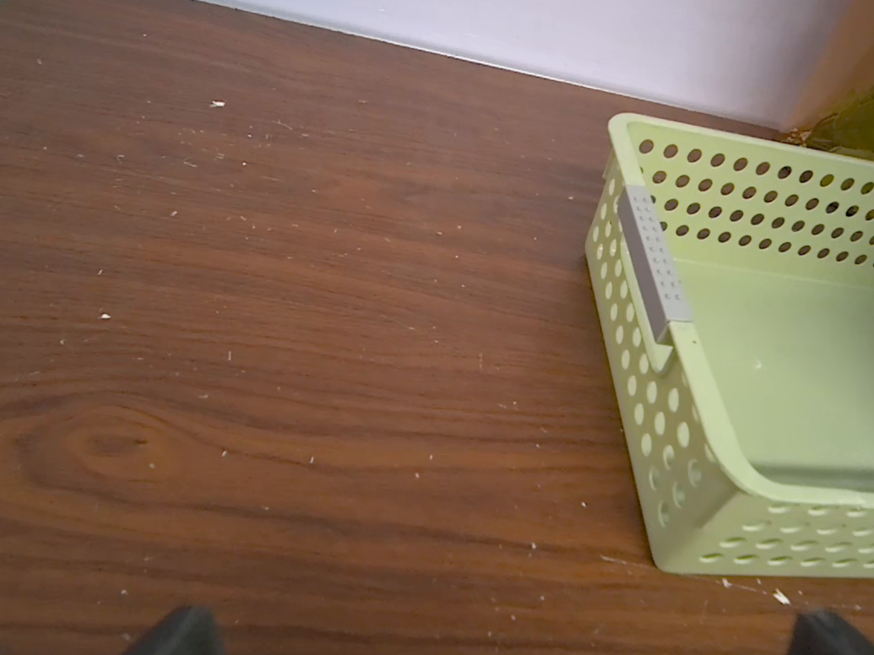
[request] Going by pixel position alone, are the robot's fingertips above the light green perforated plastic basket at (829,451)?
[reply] No.
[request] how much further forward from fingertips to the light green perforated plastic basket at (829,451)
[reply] Roughly 16.6 cm.
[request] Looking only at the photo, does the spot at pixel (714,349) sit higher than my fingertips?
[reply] Yes.
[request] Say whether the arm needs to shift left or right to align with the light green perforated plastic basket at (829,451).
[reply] Right.
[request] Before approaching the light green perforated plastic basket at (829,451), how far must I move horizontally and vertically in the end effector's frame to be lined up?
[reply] 16.8 cm right / 11.6 cm down.
